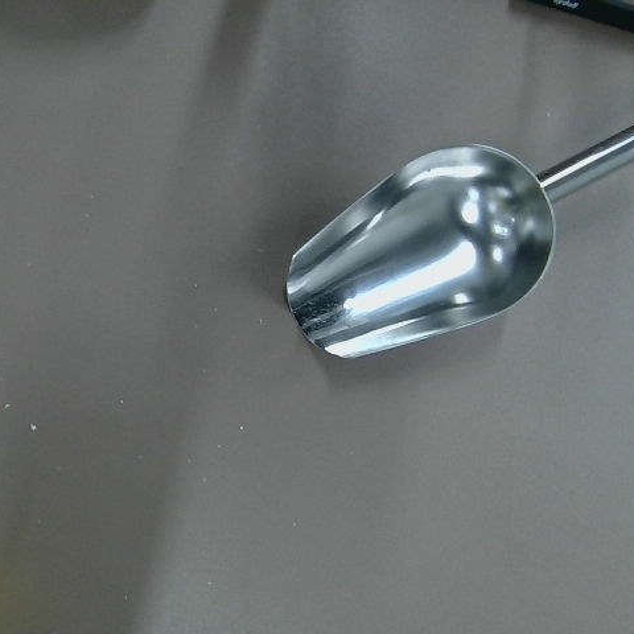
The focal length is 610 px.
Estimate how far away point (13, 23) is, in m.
0.378
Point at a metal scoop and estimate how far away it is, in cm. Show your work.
Position in the image: (441, 247)
Opposite edges: (460, 147), (512, 302)
Span in pixels = √((512 − 460)² + (302 − 147)²) = 163 px
True span ≈ 9.3 cm
Depth = focal length × true span ÷ span in pixels = 610 × 9.3 ÷ 163 = 34.8 cm
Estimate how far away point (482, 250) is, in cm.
35.0
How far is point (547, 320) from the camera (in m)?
0.368
